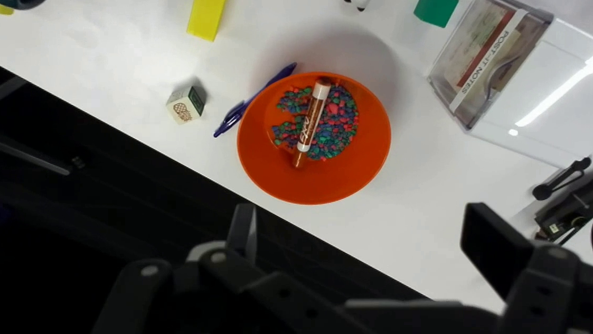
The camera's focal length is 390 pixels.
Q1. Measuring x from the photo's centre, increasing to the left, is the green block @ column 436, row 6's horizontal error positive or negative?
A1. negative

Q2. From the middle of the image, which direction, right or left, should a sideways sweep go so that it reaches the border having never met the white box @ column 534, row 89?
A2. left

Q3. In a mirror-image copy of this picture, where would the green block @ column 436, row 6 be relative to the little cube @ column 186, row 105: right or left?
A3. left

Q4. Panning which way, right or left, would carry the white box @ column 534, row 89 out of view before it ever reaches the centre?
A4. left

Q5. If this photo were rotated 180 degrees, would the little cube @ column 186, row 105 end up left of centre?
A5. no

